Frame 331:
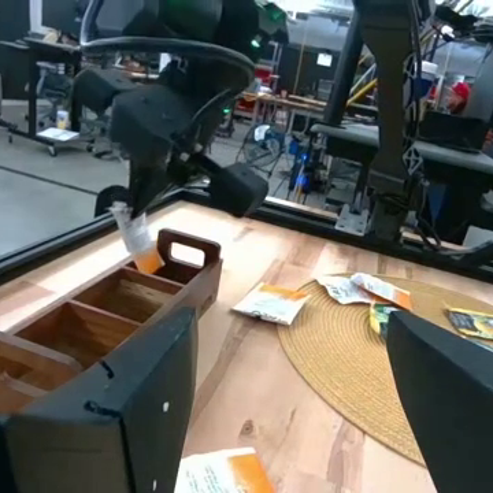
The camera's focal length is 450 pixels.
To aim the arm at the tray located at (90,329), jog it 15.1 centimeters to the left and 13.2 centimeters down.
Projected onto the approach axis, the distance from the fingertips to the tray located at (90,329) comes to 22.7 centimeters.
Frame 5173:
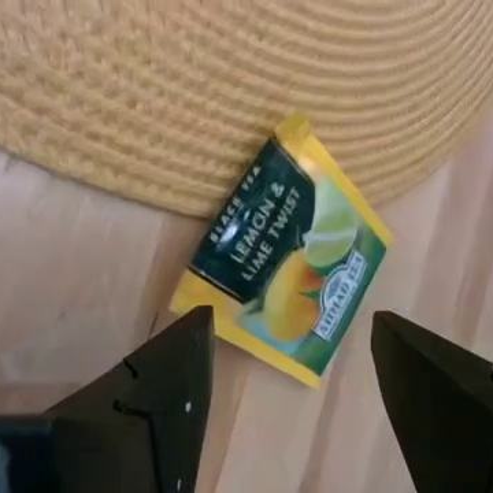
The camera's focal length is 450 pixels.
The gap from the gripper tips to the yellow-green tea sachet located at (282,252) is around 2.8 centimeters.
